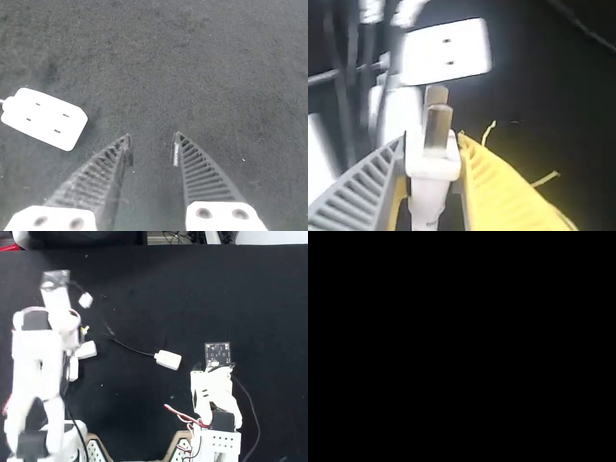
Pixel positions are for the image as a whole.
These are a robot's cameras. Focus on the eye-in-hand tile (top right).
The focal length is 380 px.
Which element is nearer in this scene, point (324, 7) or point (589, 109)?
point (324, 7)

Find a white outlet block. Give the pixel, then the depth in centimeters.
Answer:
(445,51), 21.0 centimeters

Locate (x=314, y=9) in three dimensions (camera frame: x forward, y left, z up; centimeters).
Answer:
(21.0, 8.2, 5.9)

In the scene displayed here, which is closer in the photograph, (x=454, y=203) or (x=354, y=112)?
(x=354, y=112)

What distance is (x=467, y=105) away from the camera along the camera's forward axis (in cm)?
23.0

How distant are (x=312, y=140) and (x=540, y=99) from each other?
138 millimetres

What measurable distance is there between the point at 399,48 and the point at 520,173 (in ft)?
0.351

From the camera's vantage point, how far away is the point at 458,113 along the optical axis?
231 mm

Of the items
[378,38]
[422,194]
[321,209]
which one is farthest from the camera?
[378,38]

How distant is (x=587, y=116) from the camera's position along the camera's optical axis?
0.775ft

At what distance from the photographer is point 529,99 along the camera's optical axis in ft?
0.760

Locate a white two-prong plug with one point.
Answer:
(429, 164)

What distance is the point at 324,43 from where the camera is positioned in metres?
0.215

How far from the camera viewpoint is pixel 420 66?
21.1cm

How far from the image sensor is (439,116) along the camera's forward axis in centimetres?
11.1

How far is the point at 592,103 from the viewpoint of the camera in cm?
23.4

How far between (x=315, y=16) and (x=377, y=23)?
0.036 metres

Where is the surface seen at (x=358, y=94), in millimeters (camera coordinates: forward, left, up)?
(214, 58, 12)

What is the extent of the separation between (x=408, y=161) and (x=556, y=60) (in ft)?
0.460
